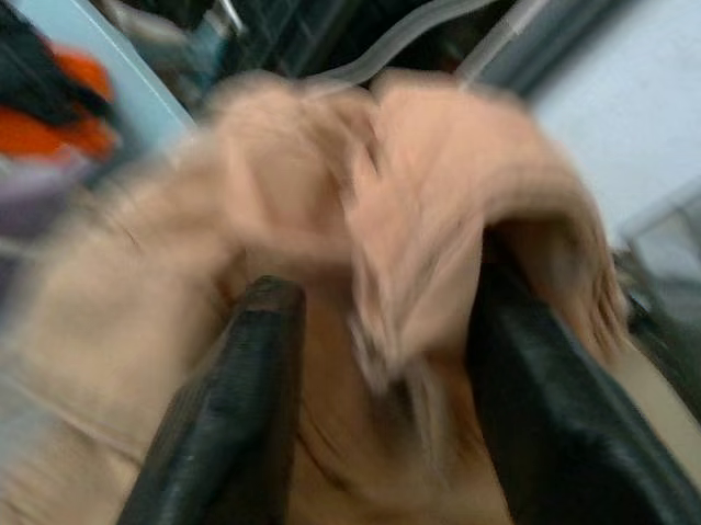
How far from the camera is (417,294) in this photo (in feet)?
0.23

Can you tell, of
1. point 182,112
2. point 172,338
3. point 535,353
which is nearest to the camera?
point 535,353

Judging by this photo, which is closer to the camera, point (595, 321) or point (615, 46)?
point (595, 321)

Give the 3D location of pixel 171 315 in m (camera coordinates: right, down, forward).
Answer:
(-0.036, 0.011, 0.090)

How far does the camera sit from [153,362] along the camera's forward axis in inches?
3.44

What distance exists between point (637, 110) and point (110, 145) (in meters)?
0.64

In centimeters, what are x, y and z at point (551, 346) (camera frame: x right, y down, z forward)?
(2.9, 1.2, 6.5)

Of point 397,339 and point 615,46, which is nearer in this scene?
point 397,339

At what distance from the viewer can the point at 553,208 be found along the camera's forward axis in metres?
0.07

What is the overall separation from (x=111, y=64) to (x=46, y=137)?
16.4cm

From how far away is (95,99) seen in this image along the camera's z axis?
49.2 centimetres

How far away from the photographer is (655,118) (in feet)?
1.83

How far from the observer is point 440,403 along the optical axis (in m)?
0.08

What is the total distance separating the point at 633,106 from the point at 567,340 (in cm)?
65.3

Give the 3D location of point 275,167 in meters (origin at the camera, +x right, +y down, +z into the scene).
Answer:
(-0.020, -0.025, 0.118)

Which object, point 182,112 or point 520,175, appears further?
point 182,112

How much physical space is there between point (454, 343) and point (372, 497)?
0.126 feet

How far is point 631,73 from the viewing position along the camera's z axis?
592 millimetres

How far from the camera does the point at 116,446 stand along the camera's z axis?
0.295ft

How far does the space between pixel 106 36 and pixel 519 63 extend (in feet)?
1.83

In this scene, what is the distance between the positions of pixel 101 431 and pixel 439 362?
0.07m

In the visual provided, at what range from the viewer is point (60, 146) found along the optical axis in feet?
1.46

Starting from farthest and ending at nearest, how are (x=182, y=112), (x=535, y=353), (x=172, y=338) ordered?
(x=182, y=112) > (x=172, y=338) > (x=535, y=353)
